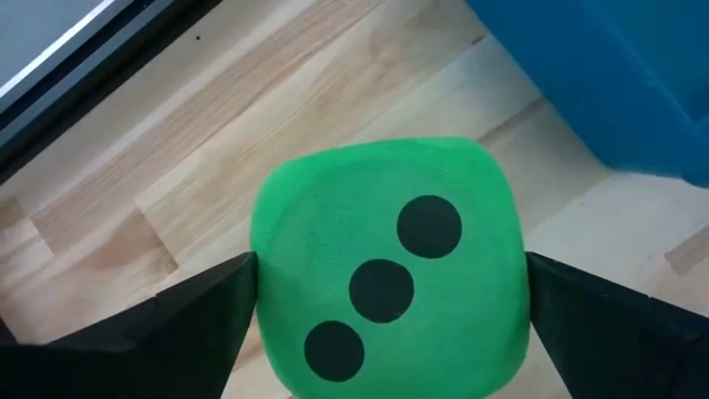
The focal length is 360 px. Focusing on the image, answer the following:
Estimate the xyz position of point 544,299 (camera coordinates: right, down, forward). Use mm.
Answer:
(49, 25, 93)

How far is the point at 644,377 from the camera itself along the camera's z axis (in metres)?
0.066

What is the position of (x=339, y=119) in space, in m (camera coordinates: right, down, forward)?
(-0.009, -0.041, 0.178)

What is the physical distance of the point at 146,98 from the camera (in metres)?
0.187

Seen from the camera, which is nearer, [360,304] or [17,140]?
[360,304]

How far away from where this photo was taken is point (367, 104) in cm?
17.6

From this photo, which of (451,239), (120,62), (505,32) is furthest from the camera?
(120,62)

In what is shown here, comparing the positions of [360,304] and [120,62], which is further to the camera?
[120,62]

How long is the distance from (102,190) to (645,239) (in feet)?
0.899

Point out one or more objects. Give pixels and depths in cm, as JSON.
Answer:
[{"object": "die", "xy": [386, 282], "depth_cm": 9.7}]

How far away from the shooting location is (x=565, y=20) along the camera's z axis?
0.375 feet

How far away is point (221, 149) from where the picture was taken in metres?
0.184

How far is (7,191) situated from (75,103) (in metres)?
0.065

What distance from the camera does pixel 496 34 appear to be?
0.546 ft

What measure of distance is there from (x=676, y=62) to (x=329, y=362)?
0.648ft

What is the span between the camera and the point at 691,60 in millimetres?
161

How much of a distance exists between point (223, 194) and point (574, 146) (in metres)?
0.174

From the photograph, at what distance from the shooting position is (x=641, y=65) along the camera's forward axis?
101mm
